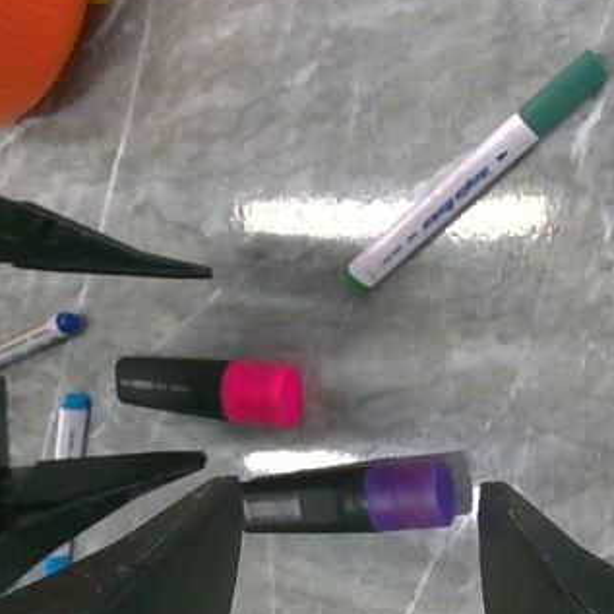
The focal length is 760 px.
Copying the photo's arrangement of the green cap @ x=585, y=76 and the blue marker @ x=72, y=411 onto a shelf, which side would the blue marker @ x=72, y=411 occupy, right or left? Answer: left
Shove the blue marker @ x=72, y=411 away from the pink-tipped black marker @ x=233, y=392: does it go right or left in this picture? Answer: left
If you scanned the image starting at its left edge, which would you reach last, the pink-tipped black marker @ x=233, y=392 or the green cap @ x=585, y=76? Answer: the green cap
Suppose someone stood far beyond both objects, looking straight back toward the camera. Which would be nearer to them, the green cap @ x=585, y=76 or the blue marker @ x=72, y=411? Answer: the blue marker
